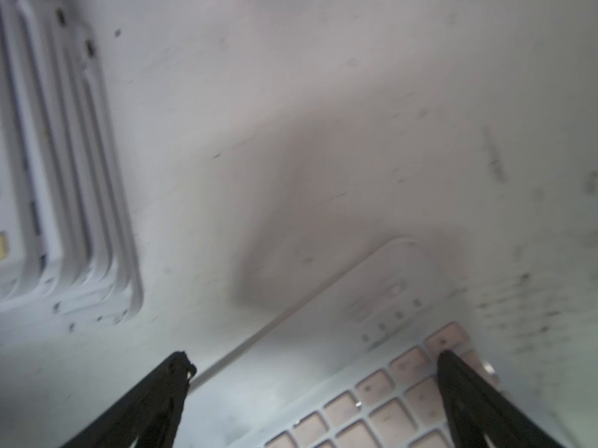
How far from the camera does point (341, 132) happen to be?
10.6 cm

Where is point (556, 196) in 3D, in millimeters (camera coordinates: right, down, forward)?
(94, -10, 87)

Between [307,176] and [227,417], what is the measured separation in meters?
0.111

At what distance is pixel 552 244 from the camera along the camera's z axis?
8.7cm

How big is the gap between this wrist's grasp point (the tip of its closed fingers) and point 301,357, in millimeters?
18

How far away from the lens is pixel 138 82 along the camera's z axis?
13.1 centimetres

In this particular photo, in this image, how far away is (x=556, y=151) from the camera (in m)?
0.087

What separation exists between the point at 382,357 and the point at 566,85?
118 millimetres

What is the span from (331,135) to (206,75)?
0.067 metres

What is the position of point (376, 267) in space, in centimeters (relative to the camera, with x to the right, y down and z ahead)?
(3.3, 1.7, 10.4)

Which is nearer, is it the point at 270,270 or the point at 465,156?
the point at 465,156

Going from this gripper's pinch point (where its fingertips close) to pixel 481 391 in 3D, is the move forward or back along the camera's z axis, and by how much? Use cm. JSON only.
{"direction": "back", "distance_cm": 2.5}

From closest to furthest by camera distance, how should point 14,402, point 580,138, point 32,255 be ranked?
point 580,138 < point 32,255 < point 14,402

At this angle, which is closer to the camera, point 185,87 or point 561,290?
point 561,290

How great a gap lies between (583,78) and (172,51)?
0.172m

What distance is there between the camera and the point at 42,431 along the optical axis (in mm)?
146

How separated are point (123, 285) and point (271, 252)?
7.4 centimetres

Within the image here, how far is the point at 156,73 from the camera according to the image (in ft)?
0.421

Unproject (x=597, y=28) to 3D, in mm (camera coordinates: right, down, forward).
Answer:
(107, -65, 83)

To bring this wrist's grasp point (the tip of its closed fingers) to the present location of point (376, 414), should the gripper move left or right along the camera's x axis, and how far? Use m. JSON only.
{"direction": "right", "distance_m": 0.027}

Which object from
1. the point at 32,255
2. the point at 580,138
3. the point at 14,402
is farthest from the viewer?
the point at 14,402

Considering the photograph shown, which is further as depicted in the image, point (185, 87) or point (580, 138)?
point (185, 87)

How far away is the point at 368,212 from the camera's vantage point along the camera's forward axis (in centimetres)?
10.4

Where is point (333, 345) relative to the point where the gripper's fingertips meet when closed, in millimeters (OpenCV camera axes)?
(9, -1, 13)

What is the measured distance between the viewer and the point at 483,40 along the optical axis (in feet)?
0.302

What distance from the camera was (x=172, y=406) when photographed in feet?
0.290

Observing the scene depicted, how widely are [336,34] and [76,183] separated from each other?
0.131 meters
